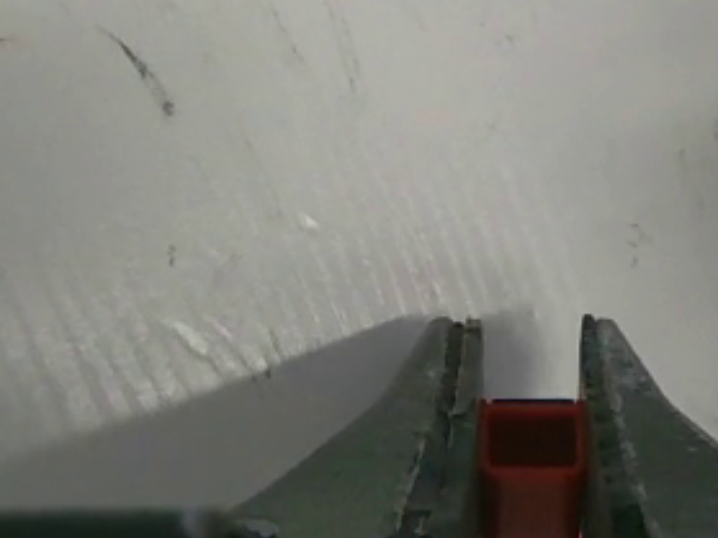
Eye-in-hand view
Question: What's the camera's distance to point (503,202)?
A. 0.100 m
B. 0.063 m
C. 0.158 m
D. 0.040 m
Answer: C

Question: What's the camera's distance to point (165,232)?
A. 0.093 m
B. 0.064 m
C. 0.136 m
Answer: C

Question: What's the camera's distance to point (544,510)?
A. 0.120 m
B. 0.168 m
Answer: A

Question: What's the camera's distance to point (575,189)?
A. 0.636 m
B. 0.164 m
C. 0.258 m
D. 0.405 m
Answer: B

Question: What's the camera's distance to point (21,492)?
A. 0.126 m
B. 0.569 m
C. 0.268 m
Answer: A

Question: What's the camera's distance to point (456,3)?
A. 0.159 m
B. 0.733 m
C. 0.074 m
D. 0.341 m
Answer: A

